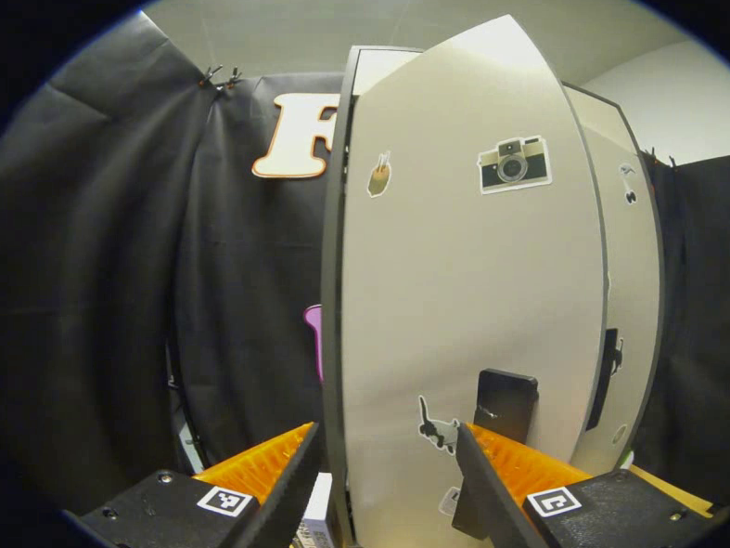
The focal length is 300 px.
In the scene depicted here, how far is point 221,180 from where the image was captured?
26.05 inches

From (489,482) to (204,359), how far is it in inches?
28.02

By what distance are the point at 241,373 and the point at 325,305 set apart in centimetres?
49.4

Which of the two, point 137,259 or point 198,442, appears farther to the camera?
point 198,442

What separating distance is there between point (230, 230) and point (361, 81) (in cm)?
48.8

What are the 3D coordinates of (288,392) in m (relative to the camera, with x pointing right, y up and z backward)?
(-0.197, -0.328, -0.665)

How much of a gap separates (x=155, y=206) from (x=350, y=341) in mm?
542

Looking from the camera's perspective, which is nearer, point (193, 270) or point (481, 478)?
point (481, 478)

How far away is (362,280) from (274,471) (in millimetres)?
212

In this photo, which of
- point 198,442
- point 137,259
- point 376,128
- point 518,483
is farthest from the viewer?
point 198,442

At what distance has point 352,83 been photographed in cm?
33.7

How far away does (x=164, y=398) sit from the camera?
1.662 ft

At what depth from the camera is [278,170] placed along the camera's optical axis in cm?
65.3

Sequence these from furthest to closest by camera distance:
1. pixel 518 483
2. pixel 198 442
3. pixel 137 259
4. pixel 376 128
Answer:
pixel 198 442
pixel 137 259
pixel 376 128
pixel 518 483

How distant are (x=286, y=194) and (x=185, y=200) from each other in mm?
254

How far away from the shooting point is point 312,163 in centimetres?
65.8

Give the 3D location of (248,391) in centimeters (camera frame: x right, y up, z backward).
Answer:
(-30.1, -32.6, -65.1)

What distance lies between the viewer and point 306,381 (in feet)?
2.207

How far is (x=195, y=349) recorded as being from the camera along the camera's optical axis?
0.609 m

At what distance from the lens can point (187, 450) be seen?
58.4 centimetres

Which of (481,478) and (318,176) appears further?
(318,176)

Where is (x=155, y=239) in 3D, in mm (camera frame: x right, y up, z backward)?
(-445, 94, -512)

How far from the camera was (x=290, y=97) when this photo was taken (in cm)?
67.1
